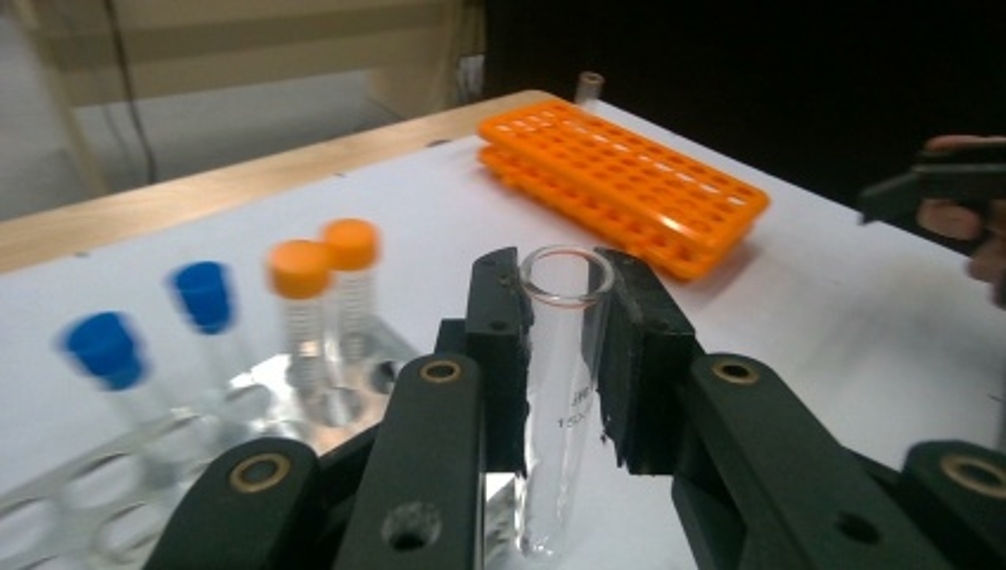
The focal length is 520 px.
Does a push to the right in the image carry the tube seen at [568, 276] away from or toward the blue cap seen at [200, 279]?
Away from.
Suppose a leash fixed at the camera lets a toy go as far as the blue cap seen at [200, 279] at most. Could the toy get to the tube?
Yes.
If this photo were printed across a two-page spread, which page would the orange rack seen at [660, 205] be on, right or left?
Right.
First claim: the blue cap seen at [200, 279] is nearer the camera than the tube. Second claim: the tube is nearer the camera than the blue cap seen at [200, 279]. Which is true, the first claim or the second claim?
The second claim.
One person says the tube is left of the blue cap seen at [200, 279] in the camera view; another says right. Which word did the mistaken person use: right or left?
Left.
